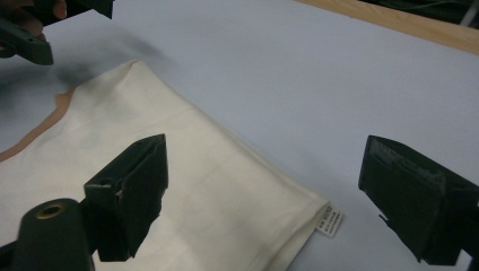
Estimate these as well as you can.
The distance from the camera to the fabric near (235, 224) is 17.1cm.
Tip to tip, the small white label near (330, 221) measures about 1.8cm.
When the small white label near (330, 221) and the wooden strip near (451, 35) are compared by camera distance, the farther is the wooden strip.
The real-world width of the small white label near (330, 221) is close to 1.1cm.
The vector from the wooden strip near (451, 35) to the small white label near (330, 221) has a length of 33.1cm.
